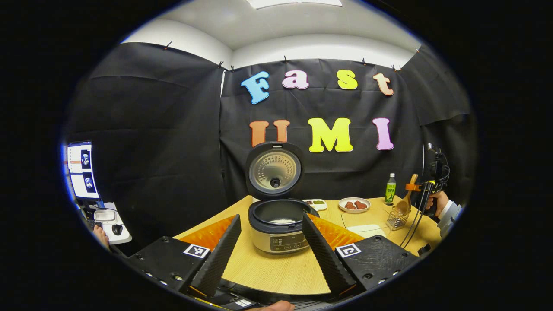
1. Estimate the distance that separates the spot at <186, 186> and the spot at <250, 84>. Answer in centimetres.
108.3 centimetres or so.
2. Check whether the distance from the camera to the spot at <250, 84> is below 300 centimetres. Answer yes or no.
Yes
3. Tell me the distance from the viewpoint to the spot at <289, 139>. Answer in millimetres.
1034 millimetres.
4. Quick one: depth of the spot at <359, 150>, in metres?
Close to 0.914 metres.
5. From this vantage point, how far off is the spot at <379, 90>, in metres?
0.806 metres from the camera.
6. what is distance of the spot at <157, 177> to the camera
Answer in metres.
It's roughly 0.615 metres from the lens.
